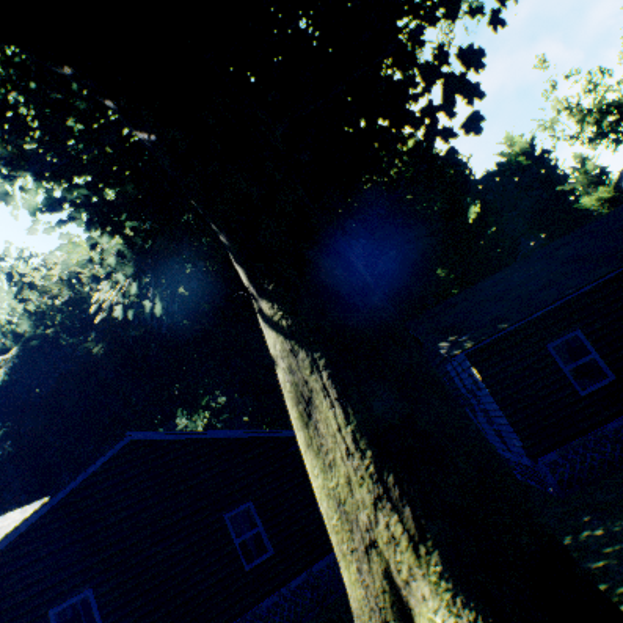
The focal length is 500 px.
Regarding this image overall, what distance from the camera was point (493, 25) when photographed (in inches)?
706

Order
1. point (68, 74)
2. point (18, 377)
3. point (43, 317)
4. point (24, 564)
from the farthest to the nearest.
point (43, 317) > point (18, 377) > point (24, 564) > point (68, 74)

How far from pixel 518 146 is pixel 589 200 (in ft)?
57.1

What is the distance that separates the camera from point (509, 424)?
15.2 meters

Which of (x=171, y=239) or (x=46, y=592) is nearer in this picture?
(x=46, y=592)

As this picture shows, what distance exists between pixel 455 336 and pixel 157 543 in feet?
34.1

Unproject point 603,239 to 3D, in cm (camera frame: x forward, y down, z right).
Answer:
(1757, -250, 957)

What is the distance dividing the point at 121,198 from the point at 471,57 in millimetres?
13432

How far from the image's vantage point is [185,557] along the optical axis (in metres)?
14.1

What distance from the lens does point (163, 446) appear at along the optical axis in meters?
15.2

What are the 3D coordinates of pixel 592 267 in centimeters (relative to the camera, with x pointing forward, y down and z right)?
(1534, -136, 802)

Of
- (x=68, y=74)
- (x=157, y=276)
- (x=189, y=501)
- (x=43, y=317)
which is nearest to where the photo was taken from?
(x=68, y=74)

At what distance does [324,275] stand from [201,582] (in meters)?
10.5

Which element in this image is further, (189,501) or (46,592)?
(189,501)

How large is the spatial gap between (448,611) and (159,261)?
13.9 m

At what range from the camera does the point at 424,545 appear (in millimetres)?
6478

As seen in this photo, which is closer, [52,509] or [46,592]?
[46,592]

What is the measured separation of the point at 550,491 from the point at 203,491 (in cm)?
997

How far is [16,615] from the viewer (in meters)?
11.5

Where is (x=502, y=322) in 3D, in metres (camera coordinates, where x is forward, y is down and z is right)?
(14.81, 0.23, 5.30)

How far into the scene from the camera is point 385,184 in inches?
820

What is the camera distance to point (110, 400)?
26.9 metres

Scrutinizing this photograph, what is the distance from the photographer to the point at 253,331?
26167 millimetres
